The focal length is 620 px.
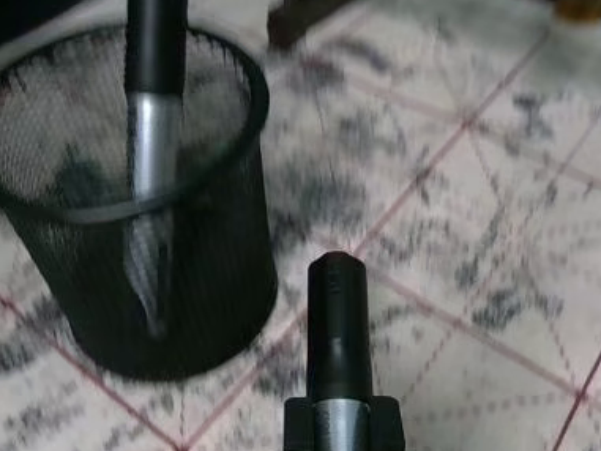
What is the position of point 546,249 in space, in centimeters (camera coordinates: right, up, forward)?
(9.7, -1.0, 24.1)

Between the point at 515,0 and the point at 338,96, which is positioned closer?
the point at 338,96

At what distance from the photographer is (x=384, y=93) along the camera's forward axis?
0.297 m

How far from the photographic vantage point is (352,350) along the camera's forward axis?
0.166m

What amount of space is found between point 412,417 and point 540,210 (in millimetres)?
104

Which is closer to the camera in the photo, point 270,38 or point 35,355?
point 35,355

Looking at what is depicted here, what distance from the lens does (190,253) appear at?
0.592 feet

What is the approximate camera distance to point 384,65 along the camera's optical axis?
1.016ft

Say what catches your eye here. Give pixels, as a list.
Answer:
- mesh pen holder (207, 290)
- marker (335, 322)

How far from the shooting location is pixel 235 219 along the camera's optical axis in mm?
186

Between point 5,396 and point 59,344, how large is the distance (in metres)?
0.024

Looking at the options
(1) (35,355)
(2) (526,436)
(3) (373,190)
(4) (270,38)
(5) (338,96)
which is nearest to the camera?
(2) (526,436)

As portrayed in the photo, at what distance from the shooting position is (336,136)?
0.921 feet

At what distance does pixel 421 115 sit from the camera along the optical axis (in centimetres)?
28.7

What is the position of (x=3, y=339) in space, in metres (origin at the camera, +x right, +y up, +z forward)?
(-0.107, -0.041, 0.225)

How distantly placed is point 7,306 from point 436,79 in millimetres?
214

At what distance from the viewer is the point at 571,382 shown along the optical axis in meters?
0.208

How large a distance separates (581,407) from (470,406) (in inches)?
1.44
